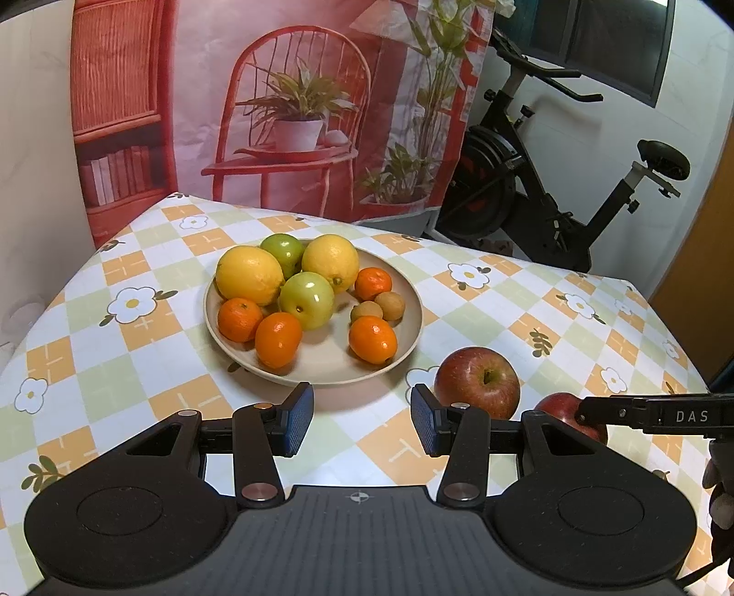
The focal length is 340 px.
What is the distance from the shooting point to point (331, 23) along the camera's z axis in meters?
0.608

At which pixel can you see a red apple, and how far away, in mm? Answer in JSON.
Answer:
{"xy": [477, 380], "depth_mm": 224}

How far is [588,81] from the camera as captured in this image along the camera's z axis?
0.958 meters

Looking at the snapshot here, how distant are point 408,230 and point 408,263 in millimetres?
943

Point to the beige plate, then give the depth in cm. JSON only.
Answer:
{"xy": [413, 316], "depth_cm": 31.8}

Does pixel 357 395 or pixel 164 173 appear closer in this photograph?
pixel 357 395

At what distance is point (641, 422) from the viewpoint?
0.480 ft

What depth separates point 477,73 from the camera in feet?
3.280

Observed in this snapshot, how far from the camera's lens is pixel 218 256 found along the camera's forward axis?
0.375 m

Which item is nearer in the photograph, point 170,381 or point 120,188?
point 170,381

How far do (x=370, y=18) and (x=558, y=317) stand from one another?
33.08 inches

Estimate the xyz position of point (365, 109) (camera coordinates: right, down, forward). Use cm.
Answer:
(1.6, -56.5, 85.4)

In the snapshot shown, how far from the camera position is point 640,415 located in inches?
5.82

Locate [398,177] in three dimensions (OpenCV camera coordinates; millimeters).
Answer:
(132, -452, 1111)

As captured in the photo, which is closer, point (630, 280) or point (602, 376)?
point (602, 376)

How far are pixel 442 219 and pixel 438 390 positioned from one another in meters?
1.360

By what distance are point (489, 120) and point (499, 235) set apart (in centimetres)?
53.2

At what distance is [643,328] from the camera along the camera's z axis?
16.43 inches

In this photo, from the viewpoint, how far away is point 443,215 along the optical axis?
57.76 inches
